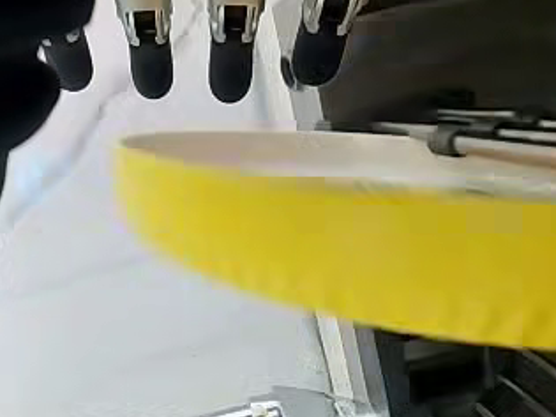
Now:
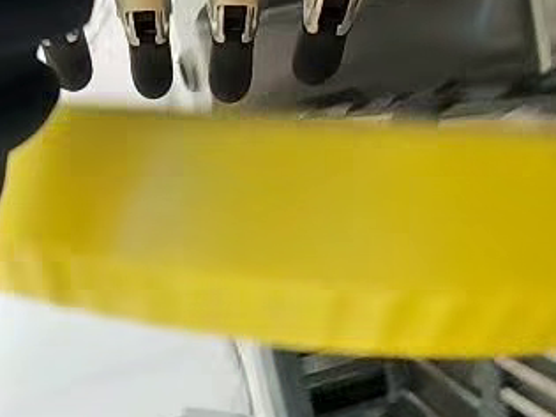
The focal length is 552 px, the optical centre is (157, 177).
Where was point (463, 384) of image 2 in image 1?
out of view
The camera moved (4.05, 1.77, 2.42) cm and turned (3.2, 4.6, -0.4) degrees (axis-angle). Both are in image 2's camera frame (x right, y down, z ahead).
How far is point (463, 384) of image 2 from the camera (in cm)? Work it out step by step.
Same point in image 1: out of view, so can't triangulate
Estimated depth: about 27.2 cm
